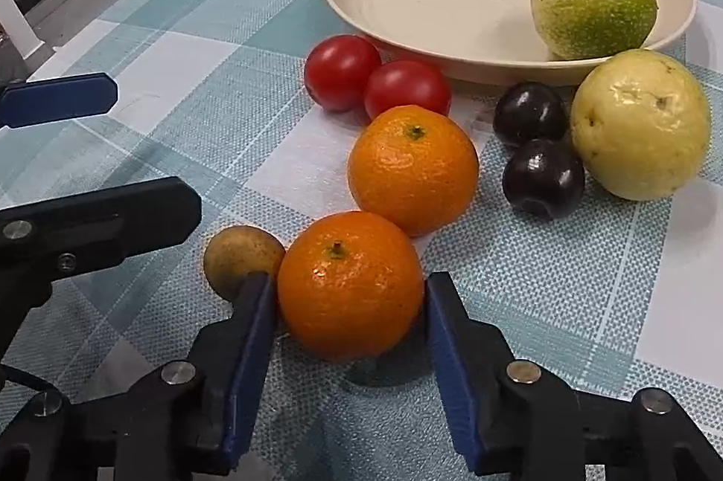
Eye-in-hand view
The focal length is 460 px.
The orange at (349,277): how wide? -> Approx. 37 mm.
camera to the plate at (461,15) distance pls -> Approx. 214 mm.
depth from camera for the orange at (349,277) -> Approx. 107 mm.
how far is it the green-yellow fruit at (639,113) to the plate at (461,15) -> Approx. 127 mm.
